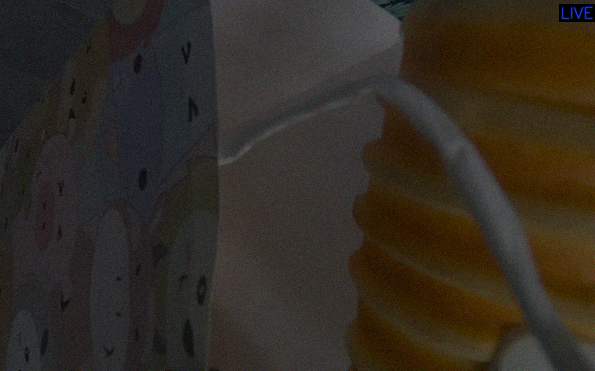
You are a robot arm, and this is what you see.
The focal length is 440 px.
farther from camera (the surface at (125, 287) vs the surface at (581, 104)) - The surface at (125, 287).
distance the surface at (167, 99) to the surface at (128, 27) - 40 mm.
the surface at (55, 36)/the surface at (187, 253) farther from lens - The surface at (55, 36).
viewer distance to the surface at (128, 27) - 129 mm.
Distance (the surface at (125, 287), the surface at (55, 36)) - 325 mm.
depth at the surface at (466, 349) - 98 mm.
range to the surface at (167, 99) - 108 mm.
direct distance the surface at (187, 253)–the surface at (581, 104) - 74 mm.
